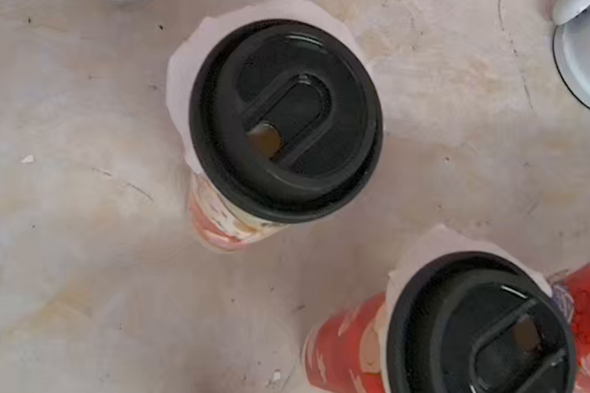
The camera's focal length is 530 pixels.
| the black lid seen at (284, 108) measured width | 8.3 centimeters |
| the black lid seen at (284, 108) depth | 22.6 centimeters |
